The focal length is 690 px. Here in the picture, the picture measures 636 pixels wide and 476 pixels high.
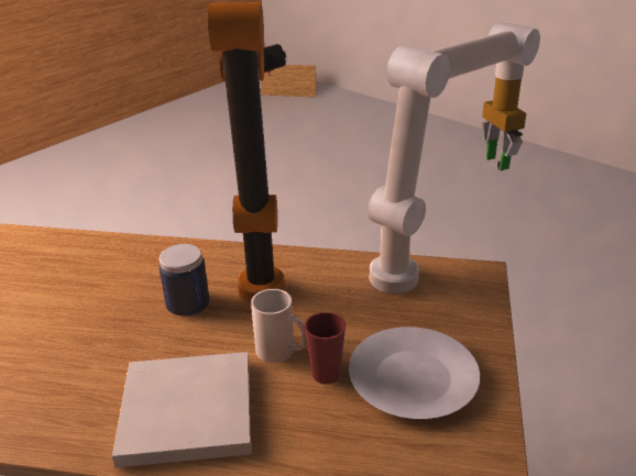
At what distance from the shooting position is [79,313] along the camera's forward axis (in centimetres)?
135.3

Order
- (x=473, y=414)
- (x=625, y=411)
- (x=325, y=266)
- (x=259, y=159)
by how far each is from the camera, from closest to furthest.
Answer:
(x=473, y=414) < (x=259, y=159) < (x=325, y=266) < (x=625, y=411)

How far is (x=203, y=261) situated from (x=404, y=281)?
0.40 m

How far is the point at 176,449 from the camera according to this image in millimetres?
1035

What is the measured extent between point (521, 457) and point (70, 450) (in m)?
0.69

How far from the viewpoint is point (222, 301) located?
4.513 feet

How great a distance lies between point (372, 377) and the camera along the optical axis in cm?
117.9

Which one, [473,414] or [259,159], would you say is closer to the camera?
[473,414]

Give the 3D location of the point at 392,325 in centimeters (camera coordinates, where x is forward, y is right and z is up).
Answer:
(130.2, 14.0, -16.7)

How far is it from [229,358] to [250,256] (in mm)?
219

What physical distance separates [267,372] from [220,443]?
0.19 m

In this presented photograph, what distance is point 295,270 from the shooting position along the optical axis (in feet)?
4.79

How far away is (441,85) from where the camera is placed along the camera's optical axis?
1212 mm

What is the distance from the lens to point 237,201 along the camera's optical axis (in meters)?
1.27

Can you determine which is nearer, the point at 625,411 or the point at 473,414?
the point at 473,414

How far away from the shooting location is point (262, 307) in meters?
1.23

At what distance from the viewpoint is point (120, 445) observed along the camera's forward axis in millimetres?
1042

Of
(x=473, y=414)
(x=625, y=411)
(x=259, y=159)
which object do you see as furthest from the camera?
(x=625, y=411)

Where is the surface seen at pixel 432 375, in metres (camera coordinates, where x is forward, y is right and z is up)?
(1.184, 0.198, -0.237)

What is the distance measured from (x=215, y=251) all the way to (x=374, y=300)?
0.39 metres

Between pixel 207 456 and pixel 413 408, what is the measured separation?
334 mm

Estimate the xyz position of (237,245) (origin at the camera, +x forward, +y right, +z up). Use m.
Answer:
(1.545, -0.182, -0.017)
